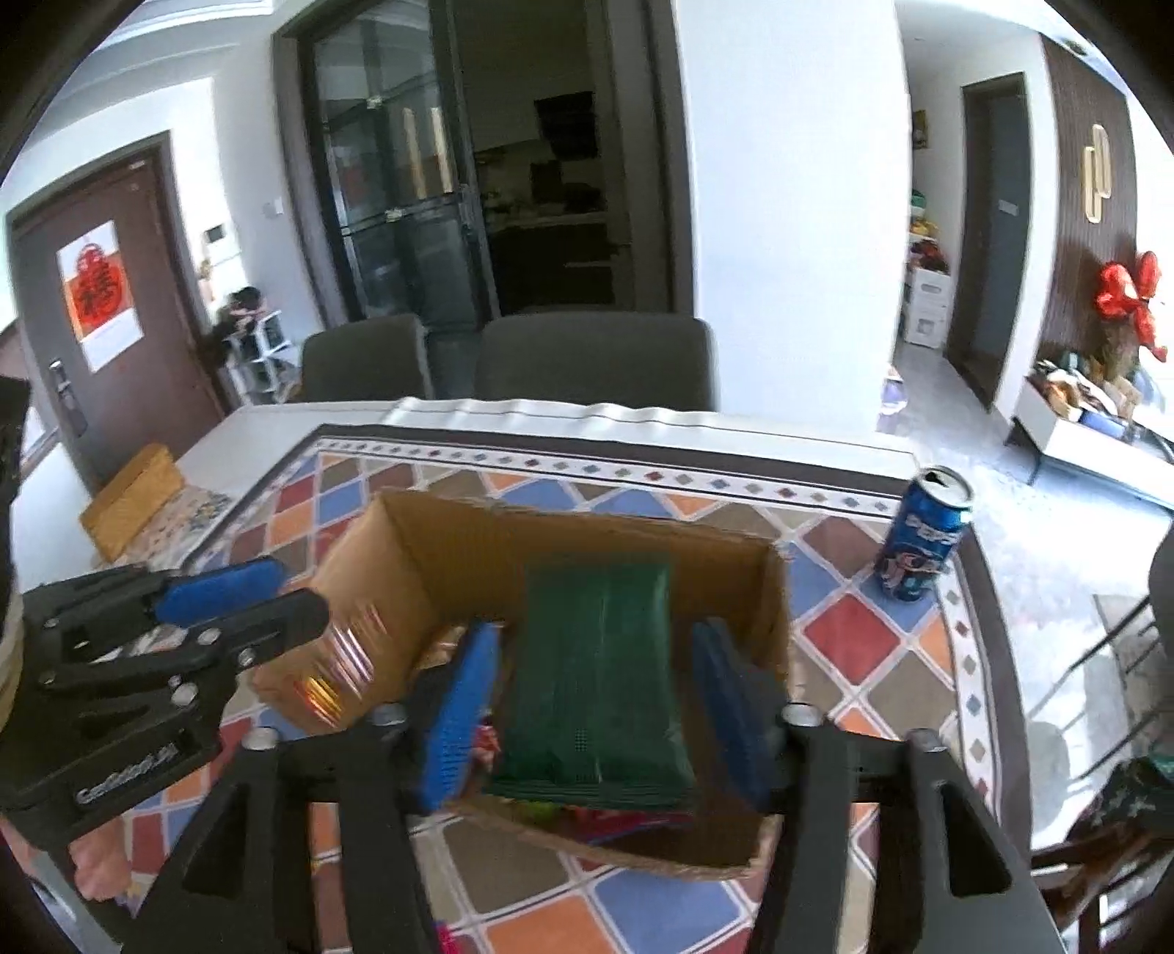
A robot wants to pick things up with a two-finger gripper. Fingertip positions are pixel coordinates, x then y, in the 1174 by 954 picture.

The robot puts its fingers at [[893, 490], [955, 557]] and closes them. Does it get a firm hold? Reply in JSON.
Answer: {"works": true}

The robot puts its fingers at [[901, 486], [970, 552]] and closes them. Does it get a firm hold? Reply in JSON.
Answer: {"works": true}

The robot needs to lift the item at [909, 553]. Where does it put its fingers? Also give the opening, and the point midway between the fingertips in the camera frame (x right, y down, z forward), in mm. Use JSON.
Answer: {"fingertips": [[892, 492], [974, 541]], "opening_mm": 85, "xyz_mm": [273, 8, 288]}

